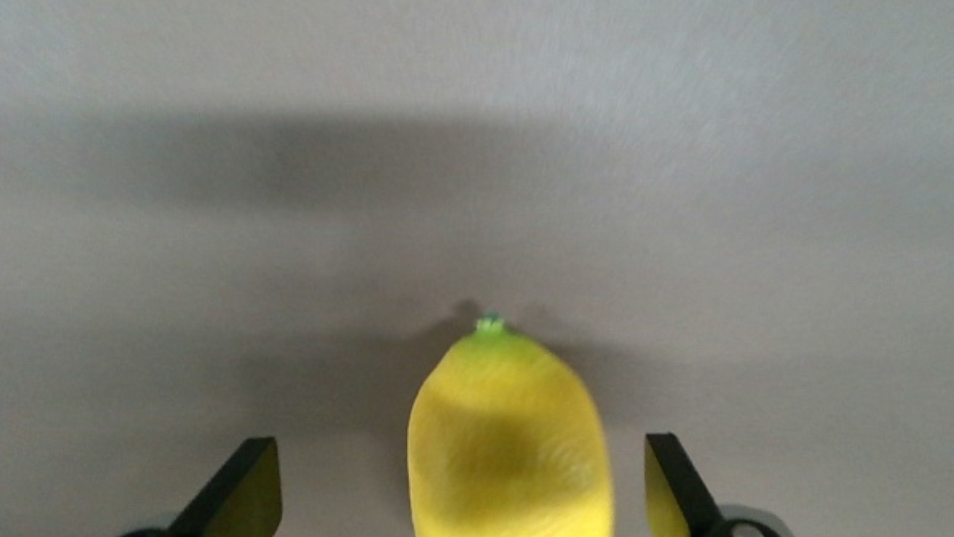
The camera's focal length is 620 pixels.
[request] For the next grasp on the lemon at pixel column 509, row 467, shift left or shift right? Tell me briefly.
[reply] That's right.
